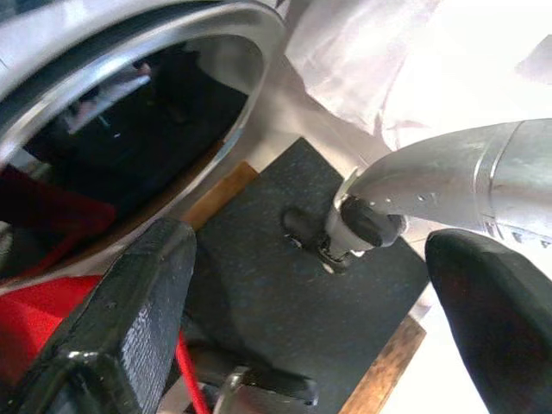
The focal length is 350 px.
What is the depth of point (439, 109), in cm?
42.6
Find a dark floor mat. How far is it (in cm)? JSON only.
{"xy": [285, 346], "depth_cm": 72.1}
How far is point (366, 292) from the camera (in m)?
0.791
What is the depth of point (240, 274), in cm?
73.7
